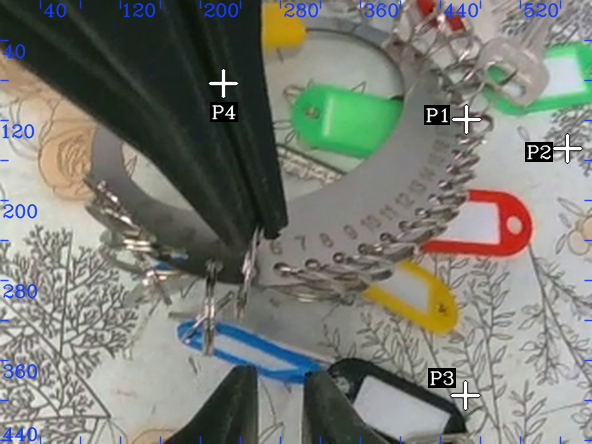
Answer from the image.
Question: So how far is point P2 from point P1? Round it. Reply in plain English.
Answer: Roughly 6 cm in a straight line.

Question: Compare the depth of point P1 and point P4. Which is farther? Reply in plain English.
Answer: Point P1 is further away.

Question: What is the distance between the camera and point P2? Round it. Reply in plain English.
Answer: The depth is 25 cm.

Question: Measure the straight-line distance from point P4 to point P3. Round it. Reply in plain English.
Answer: About 14 cm.

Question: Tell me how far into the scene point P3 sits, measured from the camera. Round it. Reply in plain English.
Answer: The depth is 22 cm.

